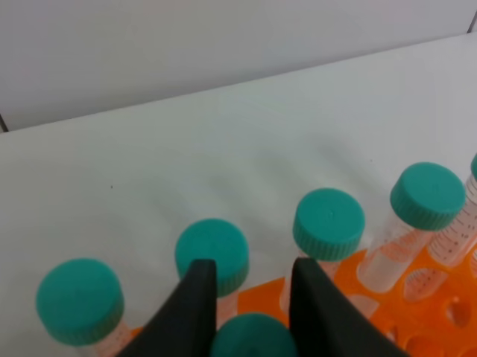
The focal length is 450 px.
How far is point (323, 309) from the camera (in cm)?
9.3
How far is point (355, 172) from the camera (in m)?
0.29
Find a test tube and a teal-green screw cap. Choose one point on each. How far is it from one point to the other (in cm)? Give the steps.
Test tube: pixel (80, 300), depth ~ 10.9 cm
Teal-green screw cap: pixel (329, 224), depth ~ 12.7 cm
Offset in the image plane ~ 6.5 cm
Depth offset = 12.7 - 10.9 = 1.8 cm
Distance = sqrt(offset in the image plane**2 + depth offset**2) = sqrt(6.5**2 + 1.8**2) = 6.7 cm
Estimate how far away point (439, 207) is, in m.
0.14
